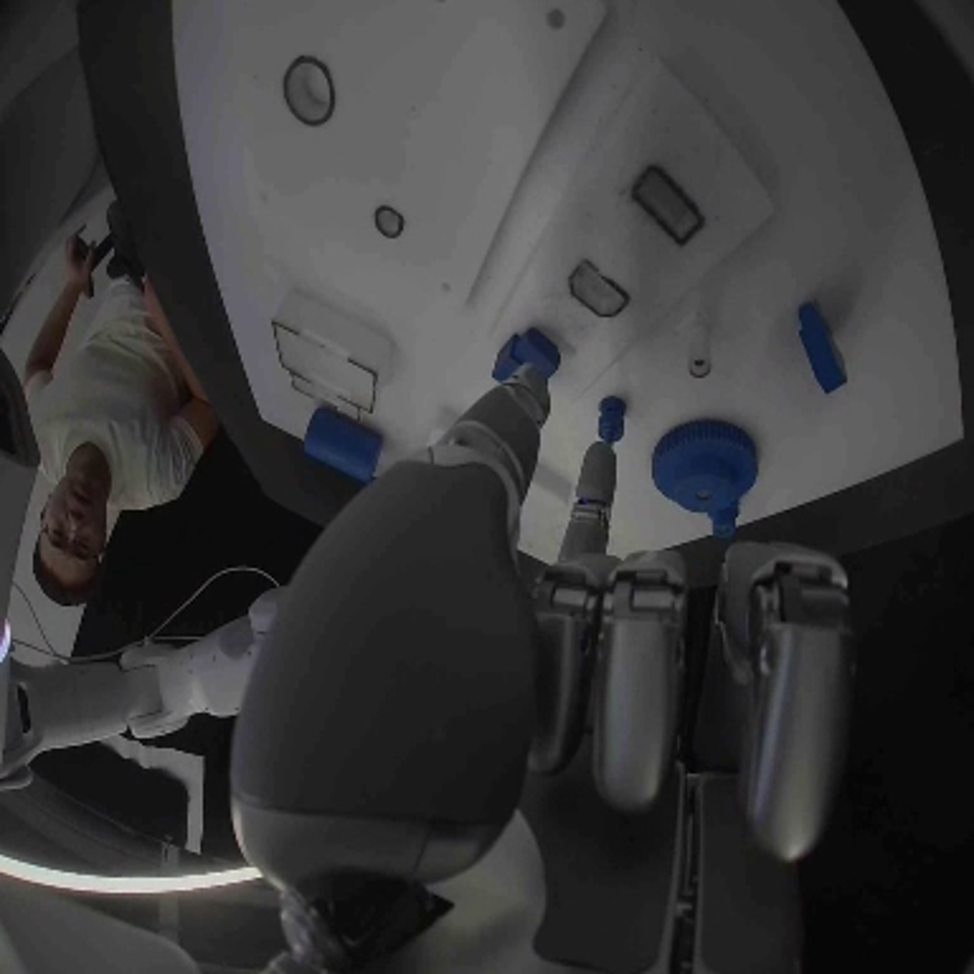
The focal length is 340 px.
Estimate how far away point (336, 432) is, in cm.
23.8
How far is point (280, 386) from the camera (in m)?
0.241
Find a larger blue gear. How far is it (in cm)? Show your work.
Pixel: (706, 467)
Edge pixels: (687, 509), (722, 422)
Size in pixels = sqrt((722 - 687)^2 + (509 - 422)^2) = 94 px
Actual size ≈ 4.6 cm
Depth = focal length * actual size / size in pixels = 340 * 4.6 / 94 = 16.6 cm
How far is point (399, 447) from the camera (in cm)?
27.2
